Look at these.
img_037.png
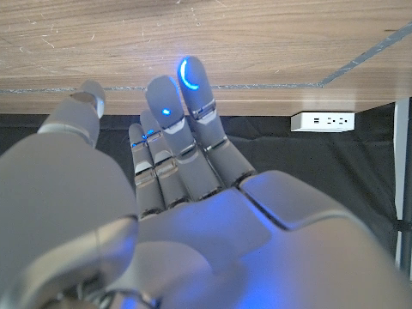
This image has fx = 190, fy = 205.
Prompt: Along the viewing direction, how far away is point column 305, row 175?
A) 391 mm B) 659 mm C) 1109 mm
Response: B

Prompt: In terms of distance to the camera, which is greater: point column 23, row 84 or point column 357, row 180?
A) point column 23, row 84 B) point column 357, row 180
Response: B

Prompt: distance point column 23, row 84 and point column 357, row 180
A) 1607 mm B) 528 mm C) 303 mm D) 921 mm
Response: D

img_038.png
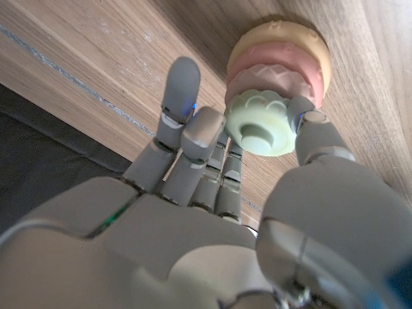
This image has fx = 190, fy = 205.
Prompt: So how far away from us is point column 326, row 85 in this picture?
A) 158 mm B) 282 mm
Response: A

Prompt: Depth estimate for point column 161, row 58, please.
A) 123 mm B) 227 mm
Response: B

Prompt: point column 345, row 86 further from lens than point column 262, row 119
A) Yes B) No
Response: A

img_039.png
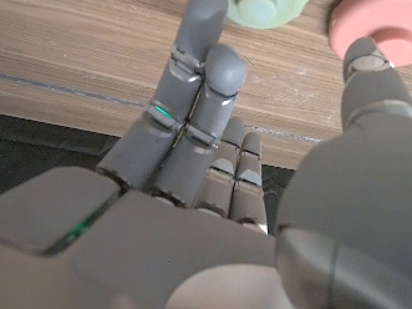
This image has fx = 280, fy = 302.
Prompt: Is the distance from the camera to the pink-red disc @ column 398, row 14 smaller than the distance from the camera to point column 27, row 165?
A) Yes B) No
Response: A

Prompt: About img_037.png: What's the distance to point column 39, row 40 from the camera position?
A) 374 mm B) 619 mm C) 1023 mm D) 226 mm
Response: D

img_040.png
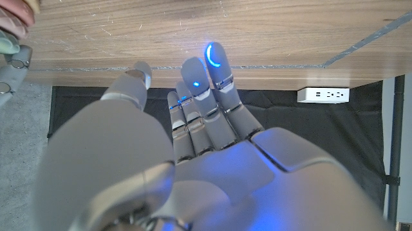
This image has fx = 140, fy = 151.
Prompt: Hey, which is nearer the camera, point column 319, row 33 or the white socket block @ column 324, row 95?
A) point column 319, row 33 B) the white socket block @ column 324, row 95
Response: A

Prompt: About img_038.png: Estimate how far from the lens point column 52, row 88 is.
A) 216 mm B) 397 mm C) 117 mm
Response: B

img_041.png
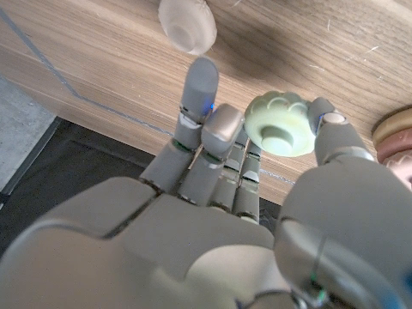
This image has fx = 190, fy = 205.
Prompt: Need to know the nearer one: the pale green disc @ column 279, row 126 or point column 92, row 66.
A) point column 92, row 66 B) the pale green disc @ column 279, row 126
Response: B

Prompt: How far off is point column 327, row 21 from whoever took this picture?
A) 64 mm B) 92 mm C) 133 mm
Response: C

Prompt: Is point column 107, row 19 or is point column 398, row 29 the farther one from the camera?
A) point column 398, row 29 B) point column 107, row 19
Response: B

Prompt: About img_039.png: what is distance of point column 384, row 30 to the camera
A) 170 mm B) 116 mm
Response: A

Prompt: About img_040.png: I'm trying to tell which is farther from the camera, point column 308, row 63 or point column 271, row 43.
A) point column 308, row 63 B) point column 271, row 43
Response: A

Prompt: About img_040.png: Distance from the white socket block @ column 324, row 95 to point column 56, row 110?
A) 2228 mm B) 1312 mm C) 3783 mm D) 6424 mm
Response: B

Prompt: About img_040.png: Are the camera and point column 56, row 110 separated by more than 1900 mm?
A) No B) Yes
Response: A

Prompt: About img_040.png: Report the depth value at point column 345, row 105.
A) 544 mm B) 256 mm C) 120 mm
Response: A

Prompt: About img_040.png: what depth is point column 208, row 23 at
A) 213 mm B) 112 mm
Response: A

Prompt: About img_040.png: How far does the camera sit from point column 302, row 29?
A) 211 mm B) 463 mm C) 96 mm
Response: A

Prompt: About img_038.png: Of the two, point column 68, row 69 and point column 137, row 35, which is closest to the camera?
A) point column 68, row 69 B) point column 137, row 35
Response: B

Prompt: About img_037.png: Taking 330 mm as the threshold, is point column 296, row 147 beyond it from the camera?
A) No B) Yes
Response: B

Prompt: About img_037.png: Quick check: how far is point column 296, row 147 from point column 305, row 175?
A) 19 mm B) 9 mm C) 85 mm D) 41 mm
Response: C

